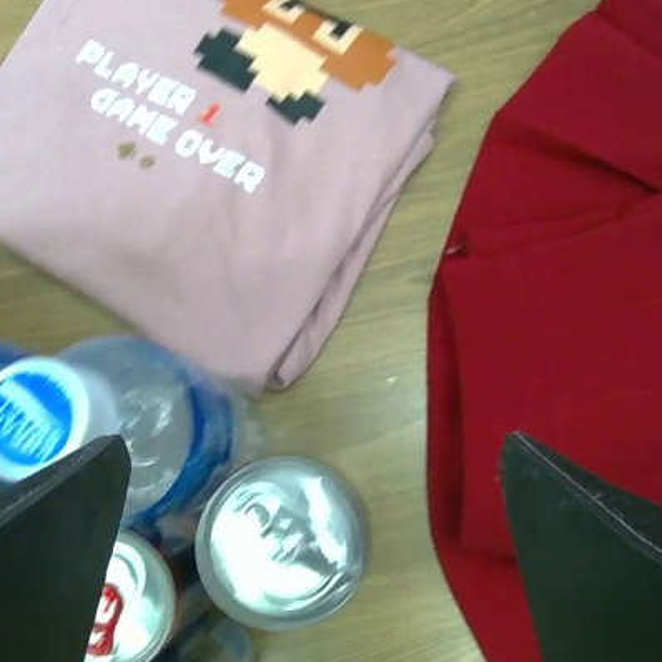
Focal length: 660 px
(1) A hand reaching in from which edge of the photo is less likely to knock the red cloth located at 649,290, right or left?
[a] right
[b] left
Solution: [b]
(2) Suppose I mirror this picture across its vertical axis. Would the red cloth located at 649,290 then appear on the right or left?
[a] left
[b] right
Solution: [a]
